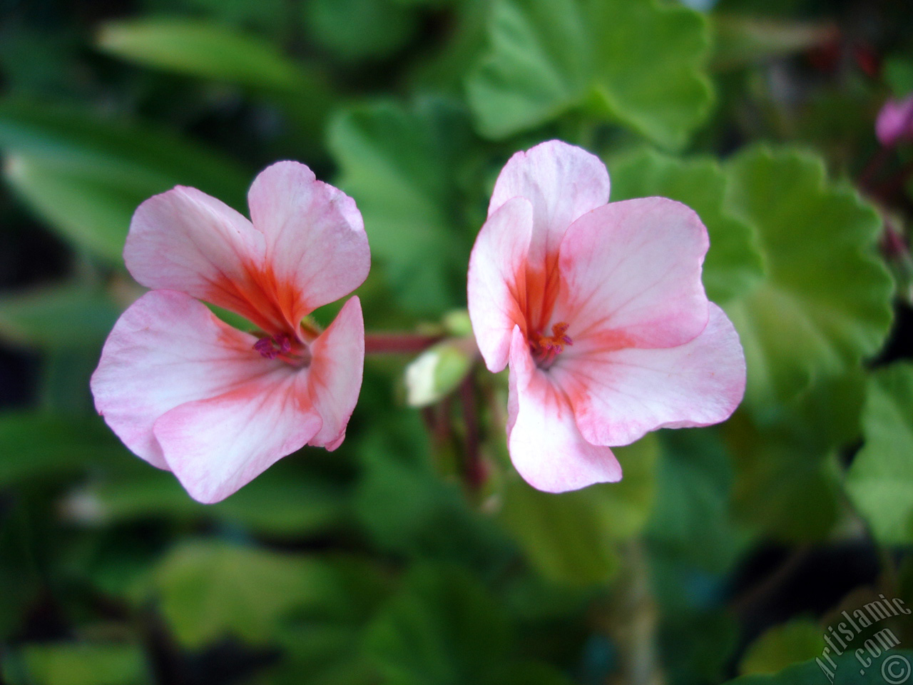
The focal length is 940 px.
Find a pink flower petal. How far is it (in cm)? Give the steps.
Location: (170, 365)
Endpoints: (95, 405), (240, 331)
Size in pixels = √((240 − 95)² + (405 − 331)²) = 163 px
Physical size ≈ 2.1 cm
Depth = focal length × physical size ÷ size in pixels = 940 × 2.1 ÷ 163 = 12.1 cm
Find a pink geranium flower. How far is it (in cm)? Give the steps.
Location: (594, 319)
Endpoints: (545, 143), (619, 478)
Size in pixels = √((619 − 545)² + (478 − 143)²) = 343 px
Physical size ≈ 4.2 cm
Depth = focal length × physical size ÷ size in pixels = 940 × 4.2 ÷ 343 = 11.5 cm
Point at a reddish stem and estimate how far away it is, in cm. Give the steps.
Location: (471, 436)
Endpoints: (466, 375), (476, 489)
Size in pixels = √((476 − 466)² + (489 − 375)²) = 114 px
Physical size ≈ 1.8 cm
Depth = focal length × physical size ÷ size in pixels = 940 × 1.8 ÷ 114 = 14.8 cm
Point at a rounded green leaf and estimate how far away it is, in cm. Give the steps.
Location: (806, 275)
Endpoints: (795, 150), (814, 381)
Size in pixels = √((814 − 795)² + (381 − 150)²) = 232 px
Physical size ≈ 3.9 cm
Depth = focal length × physical size ÷ size in pixels = 940 × 3.9 ÷ 232 = 15.8 cm
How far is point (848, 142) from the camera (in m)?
0.21
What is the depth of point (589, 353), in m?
0.13
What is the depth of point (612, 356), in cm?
12.6
